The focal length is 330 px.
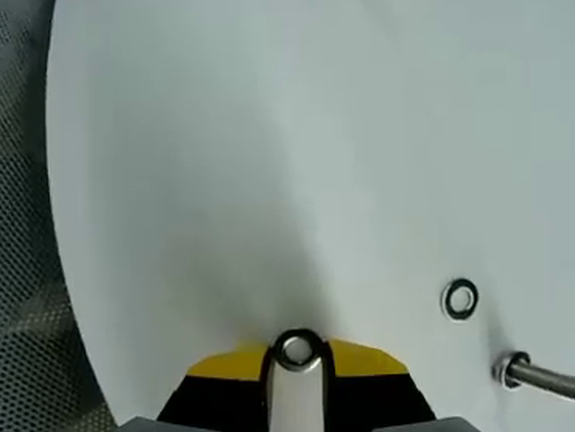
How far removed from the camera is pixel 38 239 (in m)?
0.148

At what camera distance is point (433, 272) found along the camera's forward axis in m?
0.134

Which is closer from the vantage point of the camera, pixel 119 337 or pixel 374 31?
pixel 119 337

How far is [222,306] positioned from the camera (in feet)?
0.423

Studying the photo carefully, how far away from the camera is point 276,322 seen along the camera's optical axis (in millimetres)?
129

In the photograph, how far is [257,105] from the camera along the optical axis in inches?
5.62

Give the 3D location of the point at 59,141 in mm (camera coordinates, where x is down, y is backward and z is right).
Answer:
(-37, -137, -117)

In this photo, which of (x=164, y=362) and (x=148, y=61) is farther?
(x=148, y=61)

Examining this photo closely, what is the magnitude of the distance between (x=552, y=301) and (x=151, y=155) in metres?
0.219

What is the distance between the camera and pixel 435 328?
0.426 feet

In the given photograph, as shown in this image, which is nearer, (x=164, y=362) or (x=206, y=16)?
(x=164, y=362)

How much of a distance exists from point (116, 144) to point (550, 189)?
0.758 feet

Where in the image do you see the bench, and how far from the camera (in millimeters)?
(229, 136), 140 millimeters

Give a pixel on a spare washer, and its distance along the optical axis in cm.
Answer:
(462, 301), 13.2 cm

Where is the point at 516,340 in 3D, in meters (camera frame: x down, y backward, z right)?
(0.065, -0.129, 0.116)

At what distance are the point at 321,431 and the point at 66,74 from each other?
225mm

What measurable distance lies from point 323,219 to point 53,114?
0.498 feet

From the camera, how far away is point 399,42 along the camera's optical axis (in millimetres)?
152

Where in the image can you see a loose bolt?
(549, 378)

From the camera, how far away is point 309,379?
4.93 inches
